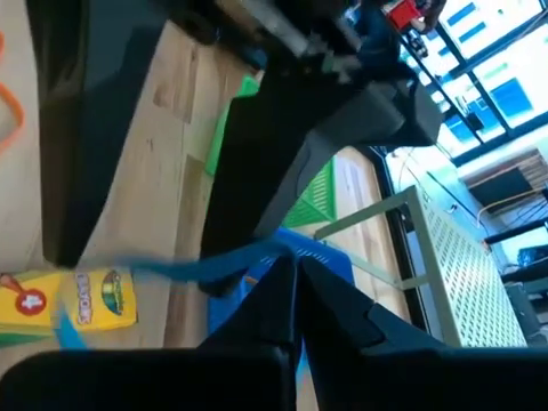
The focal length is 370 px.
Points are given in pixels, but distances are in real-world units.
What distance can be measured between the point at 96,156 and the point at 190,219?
259 mm

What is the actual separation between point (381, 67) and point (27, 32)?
0.292 meters

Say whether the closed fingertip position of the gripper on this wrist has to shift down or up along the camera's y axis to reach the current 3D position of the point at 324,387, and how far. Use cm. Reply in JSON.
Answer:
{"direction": "down", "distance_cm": 2.0}

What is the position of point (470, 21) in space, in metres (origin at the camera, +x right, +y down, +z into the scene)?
(1.733, -1.626, 3.252)

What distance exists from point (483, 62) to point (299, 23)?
406.2cm

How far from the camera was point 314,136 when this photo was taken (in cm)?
11.2

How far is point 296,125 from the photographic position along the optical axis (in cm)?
11.4

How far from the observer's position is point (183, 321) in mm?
280

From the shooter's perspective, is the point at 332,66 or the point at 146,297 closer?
the point at 332,66

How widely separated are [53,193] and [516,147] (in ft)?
14.911

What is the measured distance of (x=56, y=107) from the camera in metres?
0.073

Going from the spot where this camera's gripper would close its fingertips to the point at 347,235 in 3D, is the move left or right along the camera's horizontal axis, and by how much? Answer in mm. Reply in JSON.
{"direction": "right", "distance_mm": 95}

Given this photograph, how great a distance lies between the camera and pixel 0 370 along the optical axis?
7.42 inches

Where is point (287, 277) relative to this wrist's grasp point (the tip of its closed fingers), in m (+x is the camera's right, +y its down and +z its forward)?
(-0.006, -0.001, -0.022)

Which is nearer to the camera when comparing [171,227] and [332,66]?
[332,66]

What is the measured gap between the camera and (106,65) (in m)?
0.069

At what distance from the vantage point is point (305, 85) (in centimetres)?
12.1

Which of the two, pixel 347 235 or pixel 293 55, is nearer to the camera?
pixel 293 55

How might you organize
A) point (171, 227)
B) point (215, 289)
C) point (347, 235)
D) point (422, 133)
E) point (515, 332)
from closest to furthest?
point (215, 289)
point (422, 133)
point (171, 227)
point (515, 332)
point (347, 235)

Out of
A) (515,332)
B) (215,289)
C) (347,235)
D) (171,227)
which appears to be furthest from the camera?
(347,235)

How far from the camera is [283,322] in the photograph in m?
0.066

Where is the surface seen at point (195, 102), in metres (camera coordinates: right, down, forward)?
(-0.087, -0.114, 0.407)

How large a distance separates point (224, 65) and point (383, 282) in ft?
1.237

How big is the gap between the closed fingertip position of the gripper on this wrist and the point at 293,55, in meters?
0.069

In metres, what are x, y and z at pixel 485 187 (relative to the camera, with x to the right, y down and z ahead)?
(2.248, -0.189, 3.943)

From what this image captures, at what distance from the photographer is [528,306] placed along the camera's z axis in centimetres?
278.9

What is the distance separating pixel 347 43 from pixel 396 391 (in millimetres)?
110
